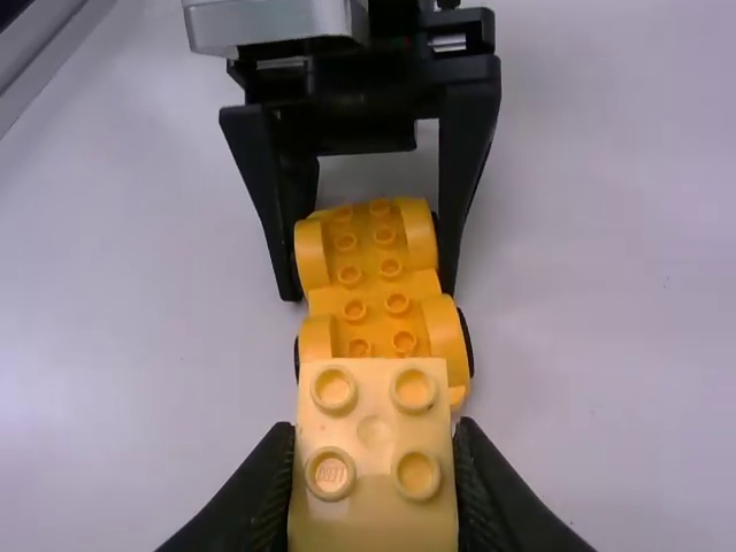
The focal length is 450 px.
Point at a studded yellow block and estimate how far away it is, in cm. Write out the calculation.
Position in the image: (366, 255)
Opposite edges: (310, 307), (454, 302)
Size in the image = √((454 − 310)² + (307 − 302)²) = 144 px
True size ≈ 5.2 cm
Depth = focal length × true size / size in the image = 450 × 5.2 / 144 = 16.2 cm
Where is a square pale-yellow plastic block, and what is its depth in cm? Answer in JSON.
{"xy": [374, 470], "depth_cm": 8.7}
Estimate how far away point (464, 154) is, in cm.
15.6
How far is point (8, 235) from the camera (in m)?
0.253
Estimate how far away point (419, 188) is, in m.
0.228
